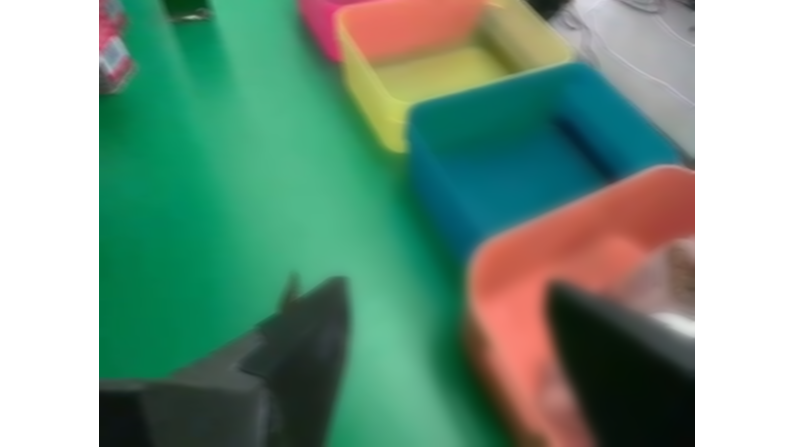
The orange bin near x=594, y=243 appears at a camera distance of 31.8 cm.
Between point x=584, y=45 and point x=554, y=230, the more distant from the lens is point x=584, y=45.
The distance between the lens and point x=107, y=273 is 27.8 cm.
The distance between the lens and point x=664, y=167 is 26.8 cm.
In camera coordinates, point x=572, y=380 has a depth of 9.0 cm.
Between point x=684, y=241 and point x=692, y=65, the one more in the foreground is point x=684, y=241.
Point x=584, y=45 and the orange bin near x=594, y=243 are 203.3 cm apart.
